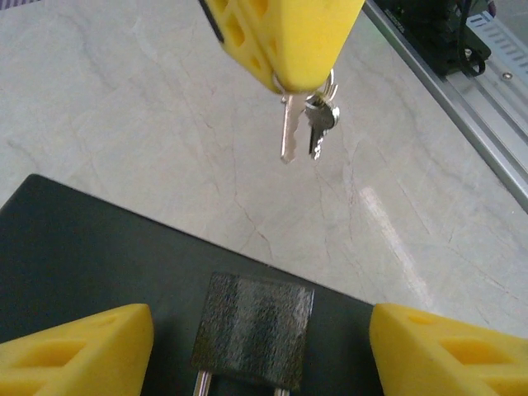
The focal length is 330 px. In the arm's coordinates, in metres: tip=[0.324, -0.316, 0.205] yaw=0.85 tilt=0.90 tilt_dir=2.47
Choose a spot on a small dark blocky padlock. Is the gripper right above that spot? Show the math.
Small dark blocky padlock: pixel (254, 318)
Where the gripper would land: (262, 321)
Gap right in the image ~ -0.002 m
Gap up in the image ~ 0.001 m
Image right, in the arm's axes = (cos(yaw), sin(yaw)) = (cos(0.85), sin(0.85)) = (0.660, 0.751)
Image up, in the arm's axes = (-sin(yaw), cos(yaw)) = (-0.751, 0.660)
Move = gap right * image right + gap up * image up = -0.002 * (0.660, 0.751) + 0.001 * (-0.751, 0.660) = (-0.002, -0.001) m
Target = tip + move = (0.324, -0.316) + (-0.002, -0.001) = (0.322, -0.317) m
Distance to move = sqrt((-0.002)**2 + (-0.001)**2) = 0.002 m
Lined up (within 0.02 m)? 0.002 < 0.02, so yes
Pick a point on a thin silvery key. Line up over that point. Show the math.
Thin silvery key: pixel (289, 132)
Where the gripper would land: (262, 321)
Gap right in the image ~ 0.010 m
Gap up in the image ~ 0.058 m
Image right, in the arm's axes = (cos(yaw), sin(yaw)) = (cos(0.85), sin(0.85)) = (0.660, 0.751)
Image up, in the arm's axes = (-sin(yaw), cos(yaw)) = (-0.751, 0.660)
Move = gap right * image right + gap up * image up = 0.010 * (0.660, 0.751) + 0.058 * (-0.751, 0.660) = (-0.037, 0.046) m
Target = tip + move = (0.324, -0.316) + (-0.037, 0.046) = (0.287, -0.270) m
Distance to move = sqrt((-0.037)**2 + 0.046**2) = 0.059 m
Lined up already (within 0.02 m)? 0.059 >= 0.02, so no
